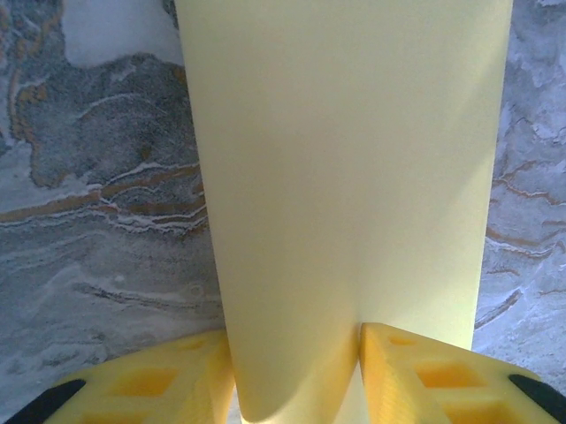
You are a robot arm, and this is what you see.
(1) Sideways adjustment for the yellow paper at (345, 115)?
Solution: Just about 1.2 centimeters right.
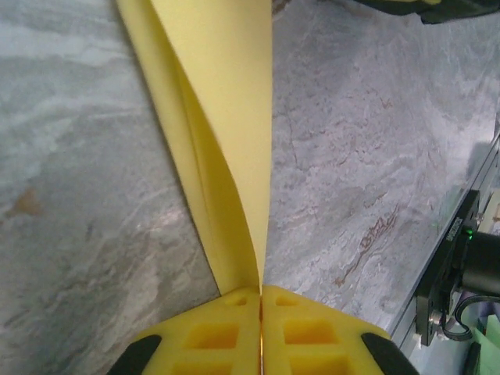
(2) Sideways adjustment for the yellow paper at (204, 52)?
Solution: Just about 1.2 centimeters left.
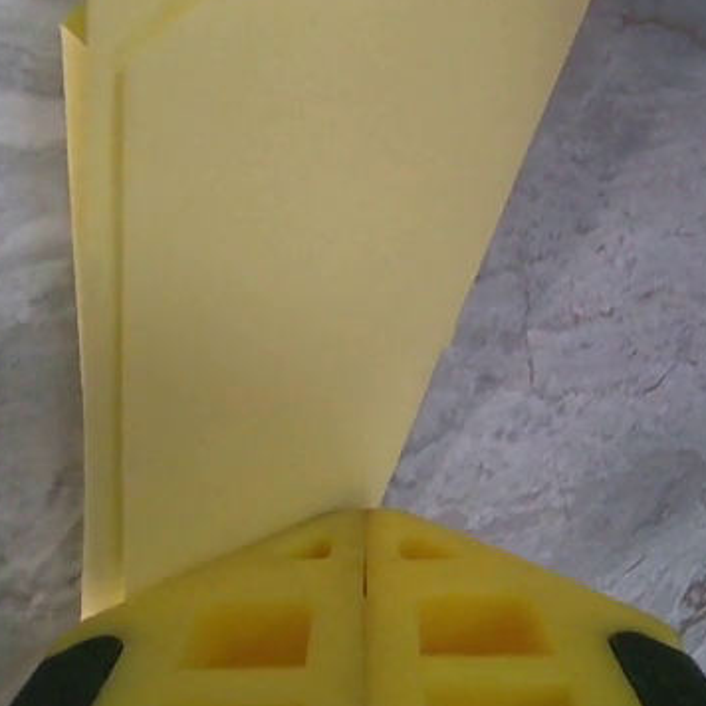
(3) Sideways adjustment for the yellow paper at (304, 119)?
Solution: Just about 0.6 centimeters left.
